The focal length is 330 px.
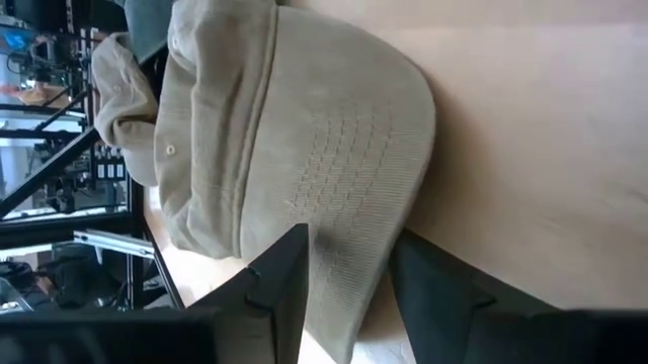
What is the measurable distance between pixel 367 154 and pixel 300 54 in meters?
0.062

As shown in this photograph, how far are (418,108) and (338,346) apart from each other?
86mm

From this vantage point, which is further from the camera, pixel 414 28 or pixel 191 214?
pixel 191 214

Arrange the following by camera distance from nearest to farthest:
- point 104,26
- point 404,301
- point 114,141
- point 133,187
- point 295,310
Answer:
1. point 295,310
2. point 404,301
3. point 114,141
4. point 104,26
5. point 133,187

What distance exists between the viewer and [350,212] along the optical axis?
0.110 metres

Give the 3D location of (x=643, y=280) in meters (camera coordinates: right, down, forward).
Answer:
(0.072, 0.022, 0.073)

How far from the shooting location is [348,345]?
0.363 ft

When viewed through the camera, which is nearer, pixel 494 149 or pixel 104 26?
pixel 494 149

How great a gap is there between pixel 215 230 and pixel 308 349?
0.280 feet

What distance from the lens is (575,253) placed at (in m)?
0.082

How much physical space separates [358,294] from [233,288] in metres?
0.055

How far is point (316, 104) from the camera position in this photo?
5.08 inches

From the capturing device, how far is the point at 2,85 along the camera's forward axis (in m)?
2.472

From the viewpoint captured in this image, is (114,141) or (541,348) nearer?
(541,348)

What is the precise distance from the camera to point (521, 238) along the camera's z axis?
93mm

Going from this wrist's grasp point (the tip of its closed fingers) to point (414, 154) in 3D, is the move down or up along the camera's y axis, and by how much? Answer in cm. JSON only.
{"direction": "up", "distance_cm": 2.7}

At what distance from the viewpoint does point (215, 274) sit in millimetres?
328

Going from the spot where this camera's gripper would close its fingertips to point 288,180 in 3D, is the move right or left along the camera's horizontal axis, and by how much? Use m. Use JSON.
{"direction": "left", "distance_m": 0.025}

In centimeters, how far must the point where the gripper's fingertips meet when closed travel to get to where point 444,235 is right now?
3.2

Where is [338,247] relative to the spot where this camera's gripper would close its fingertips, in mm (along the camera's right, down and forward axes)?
(-5, 4, 2)

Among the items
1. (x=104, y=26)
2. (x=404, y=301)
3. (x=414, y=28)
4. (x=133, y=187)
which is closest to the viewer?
(x=404, y=301)

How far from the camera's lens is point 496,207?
99mm

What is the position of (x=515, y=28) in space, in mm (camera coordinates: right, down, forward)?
(55, -43, 92)

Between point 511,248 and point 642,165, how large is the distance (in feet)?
0.119

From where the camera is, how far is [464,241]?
108 millimetres

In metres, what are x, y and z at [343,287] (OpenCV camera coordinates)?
(0.007, 0.036, 0.109)

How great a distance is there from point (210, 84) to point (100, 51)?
0.344 meters
